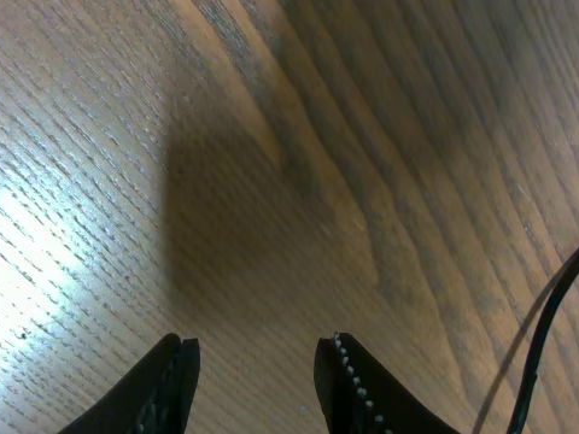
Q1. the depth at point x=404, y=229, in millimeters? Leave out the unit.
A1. 149

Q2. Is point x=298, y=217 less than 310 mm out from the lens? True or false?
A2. True

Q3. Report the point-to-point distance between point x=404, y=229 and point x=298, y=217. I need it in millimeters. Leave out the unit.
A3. 42

